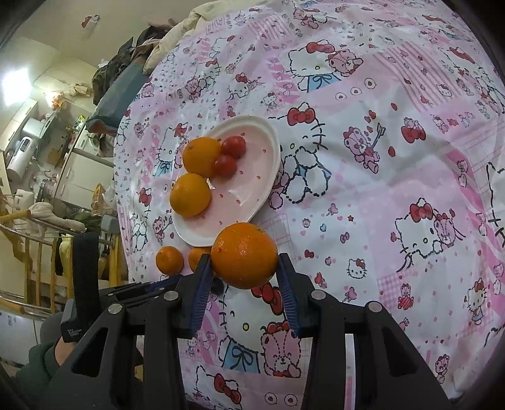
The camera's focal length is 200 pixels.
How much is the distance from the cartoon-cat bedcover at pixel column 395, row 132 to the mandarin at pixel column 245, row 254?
7.3 inches.
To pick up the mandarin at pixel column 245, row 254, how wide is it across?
1.6 inches.
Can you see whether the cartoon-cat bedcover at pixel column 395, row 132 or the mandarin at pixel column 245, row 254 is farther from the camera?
The cartoon-cat bedcover.
